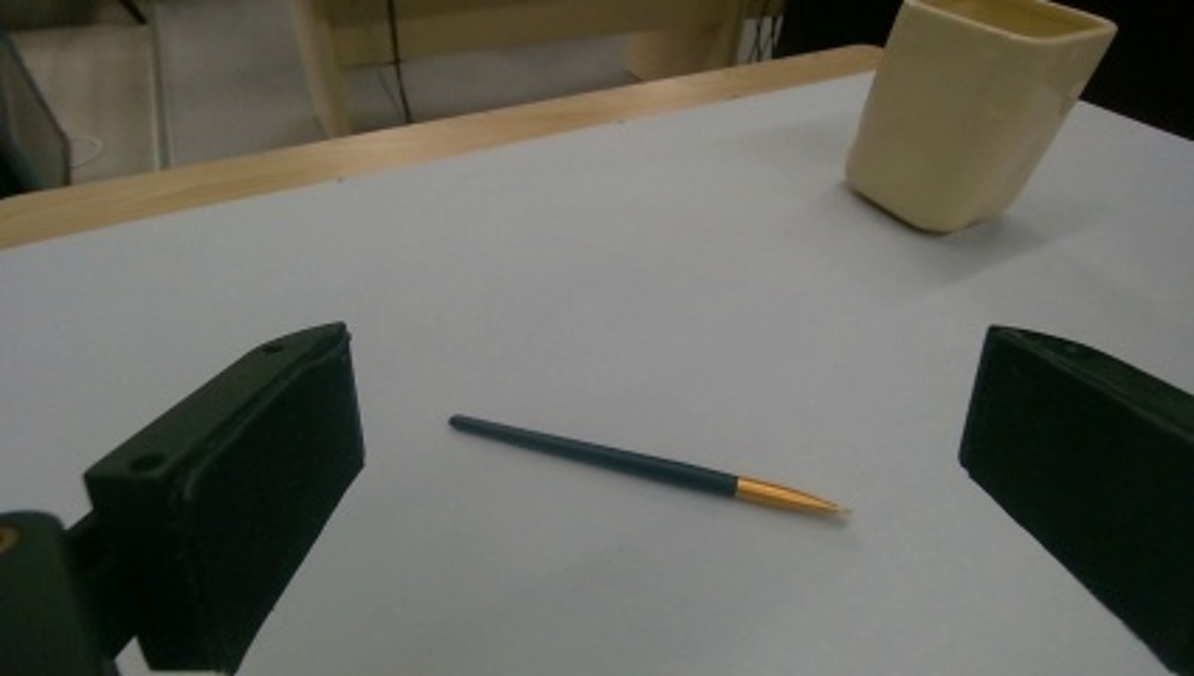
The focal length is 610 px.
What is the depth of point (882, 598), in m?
0.20
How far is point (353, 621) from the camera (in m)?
0.19
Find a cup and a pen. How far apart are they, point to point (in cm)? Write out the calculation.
Cup: at (989, 63), depth ≈ 29.4 cm
Pen: at (694, 477), depth ≈ 22.3 cm
Gap across the image ≈ 24.0 cm
Depth gap = 29.4 - 22.3 = 7.1 cm
Total distance = sqrt(gap across the image^2 + depth gap^2) = sqrt(24.0^2 + 7.1^2) = 25.0 cm
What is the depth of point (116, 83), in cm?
211.3
